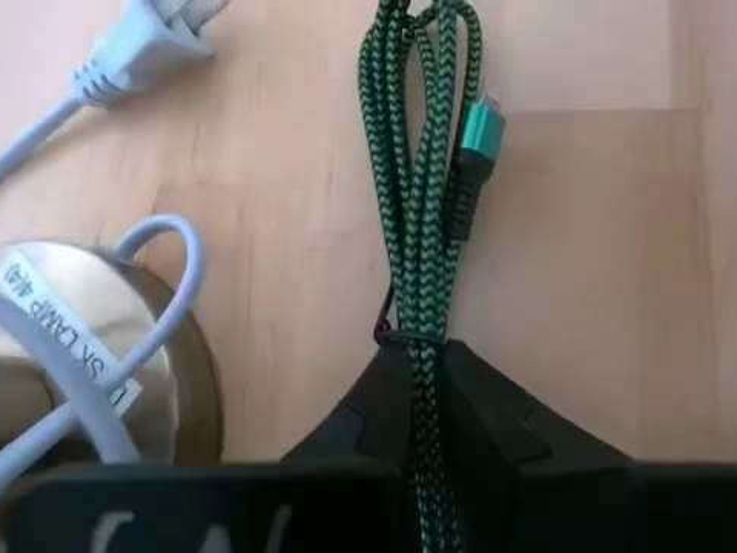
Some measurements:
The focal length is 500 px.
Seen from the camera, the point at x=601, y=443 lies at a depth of 63 millimeters.
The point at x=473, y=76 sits 108 millimeters from the camera.
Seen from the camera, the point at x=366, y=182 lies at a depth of 116 millimeters.
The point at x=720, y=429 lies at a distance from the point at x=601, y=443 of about 45 millimeters.
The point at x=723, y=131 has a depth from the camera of 102 millimeters.
